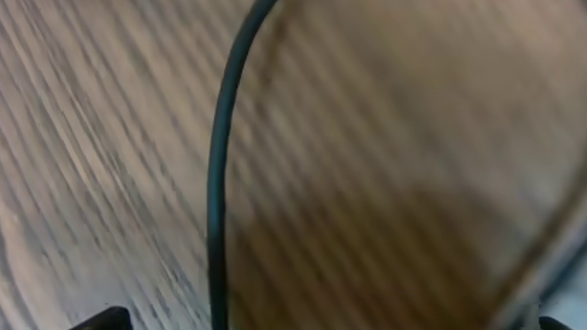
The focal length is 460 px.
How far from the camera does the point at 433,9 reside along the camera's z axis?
0.121 metres

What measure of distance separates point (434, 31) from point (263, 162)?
57mm

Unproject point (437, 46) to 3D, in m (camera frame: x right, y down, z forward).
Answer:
(0.038, -0.031, 0.119)

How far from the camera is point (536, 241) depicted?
11.0cm

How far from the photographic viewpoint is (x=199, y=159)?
4.99 inches

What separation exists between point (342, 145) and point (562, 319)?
70mm

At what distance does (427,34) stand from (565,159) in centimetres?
4.8

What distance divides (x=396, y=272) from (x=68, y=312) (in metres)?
0.088

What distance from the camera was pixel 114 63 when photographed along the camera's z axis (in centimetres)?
13.4

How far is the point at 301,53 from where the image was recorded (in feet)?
0.411

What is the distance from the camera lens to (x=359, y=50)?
123 mm

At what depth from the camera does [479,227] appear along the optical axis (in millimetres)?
113

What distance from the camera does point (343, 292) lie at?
0.383 ft

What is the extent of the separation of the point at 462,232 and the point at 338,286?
0.114 feet

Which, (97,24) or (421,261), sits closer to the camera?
(421,261)

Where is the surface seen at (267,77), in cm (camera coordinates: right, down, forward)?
(-0.7, -2.4, 12.6)

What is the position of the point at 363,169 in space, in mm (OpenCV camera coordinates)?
(19, 1, 119)

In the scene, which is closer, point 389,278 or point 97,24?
point 389,278

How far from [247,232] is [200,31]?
0.186 ft

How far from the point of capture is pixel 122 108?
132mm
